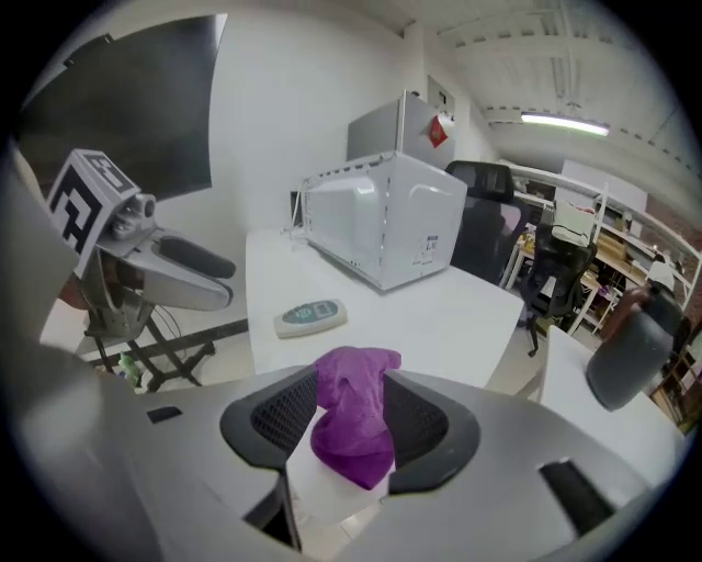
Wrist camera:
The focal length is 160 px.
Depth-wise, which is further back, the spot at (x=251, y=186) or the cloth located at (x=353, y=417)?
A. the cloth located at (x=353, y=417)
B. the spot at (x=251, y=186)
B.
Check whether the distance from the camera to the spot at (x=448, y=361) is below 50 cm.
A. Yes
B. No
A.
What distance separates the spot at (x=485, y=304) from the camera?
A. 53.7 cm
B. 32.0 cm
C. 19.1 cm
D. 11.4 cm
B.
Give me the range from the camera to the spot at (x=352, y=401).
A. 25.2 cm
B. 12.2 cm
B.
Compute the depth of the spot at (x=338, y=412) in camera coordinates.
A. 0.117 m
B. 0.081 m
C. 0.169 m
A.
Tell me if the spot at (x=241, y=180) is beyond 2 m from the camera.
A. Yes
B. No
B.
